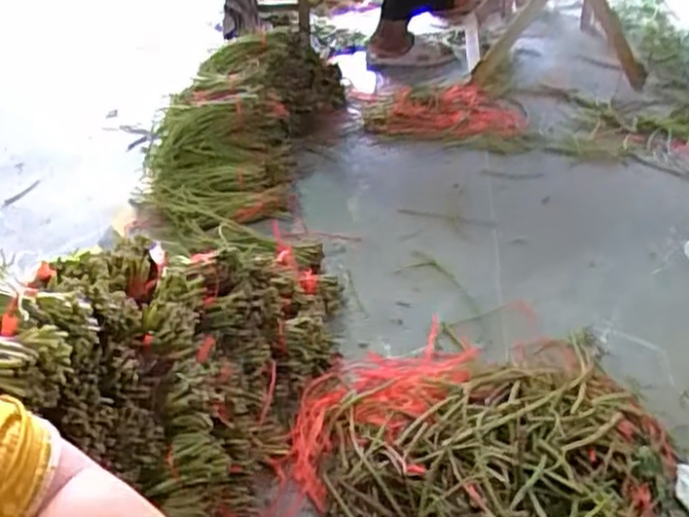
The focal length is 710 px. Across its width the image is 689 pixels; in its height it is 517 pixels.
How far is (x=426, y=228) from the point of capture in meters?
1.338

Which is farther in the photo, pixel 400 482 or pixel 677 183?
pixel 677 183

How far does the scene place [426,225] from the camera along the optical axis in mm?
1339

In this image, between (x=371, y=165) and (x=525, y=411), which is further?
(x=371, y=165)

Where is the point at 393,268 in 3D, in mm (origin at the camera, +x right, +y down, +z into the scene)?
(89, 18, 1313)

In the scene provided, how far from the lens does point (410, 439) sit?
2.974ft

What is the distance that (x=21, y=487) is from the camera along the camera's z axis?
0.786 feet

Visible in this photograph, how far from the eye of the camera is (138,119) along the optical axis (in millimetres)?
1759

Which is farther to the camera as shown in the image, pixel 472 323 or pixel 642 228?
pixel 642 228

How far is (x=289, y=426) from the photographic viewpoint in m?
0.921

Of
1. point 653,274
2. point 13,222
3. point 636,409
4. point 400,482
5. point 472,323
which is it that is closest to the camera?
point 400,482

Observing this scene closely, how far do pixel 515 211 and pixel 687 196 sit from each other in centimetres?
36.4

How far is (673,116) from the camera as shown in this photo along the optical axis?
176.6 centimetres

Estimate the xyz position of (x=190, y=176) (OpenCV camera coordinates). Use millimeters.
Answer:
(-305, -162, 1391)

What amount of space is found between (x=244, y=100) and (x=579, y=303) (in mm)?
752

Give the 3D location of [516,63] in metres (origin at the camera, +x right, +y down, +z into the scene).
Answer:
(0.523, -0.595, 2.199)

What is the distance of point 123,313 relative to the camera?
80.8cm

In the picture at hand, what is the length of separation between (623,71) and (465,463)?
146.3 centimetres

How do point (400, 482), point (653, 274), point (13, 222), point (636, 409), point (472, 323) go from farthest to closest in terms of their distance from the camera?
point (13, 222) → point (653, 274) → point (472, 323) → point (636, 409) → point (400, 482)

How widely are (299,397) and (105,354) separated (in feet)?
0.945

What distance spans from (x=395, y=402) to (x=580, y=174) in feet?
2.446

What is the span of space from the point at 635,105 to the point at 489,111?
38.8 cm

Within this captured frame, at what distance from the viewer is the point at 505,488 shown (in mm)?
843
